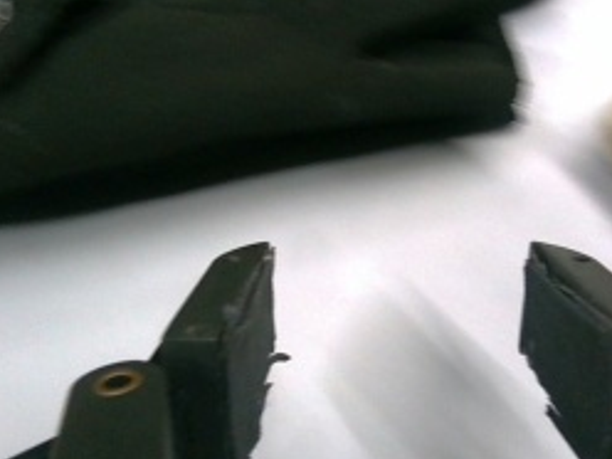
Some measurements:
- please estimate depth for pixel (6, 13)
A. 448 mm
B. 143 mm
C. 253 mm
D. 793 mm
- B. 143 mm
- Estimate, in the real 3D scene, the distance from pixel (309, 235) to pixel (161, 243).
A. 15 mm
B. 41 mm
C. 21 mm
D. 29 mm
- B. 41 mm
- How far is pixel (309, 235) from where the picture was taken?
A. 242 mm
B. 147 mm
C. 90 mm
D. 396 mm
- B. 147 mm
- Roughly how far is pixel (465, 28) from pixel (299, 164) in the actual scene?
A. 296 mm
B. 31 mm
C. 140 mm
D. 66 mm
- D. 66 mm
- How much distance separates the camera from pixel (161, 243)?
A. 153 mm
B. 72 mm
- A. 153 mm
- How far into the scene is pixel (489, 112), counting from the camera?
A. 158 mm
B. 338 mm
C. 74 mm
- A. 158 mm
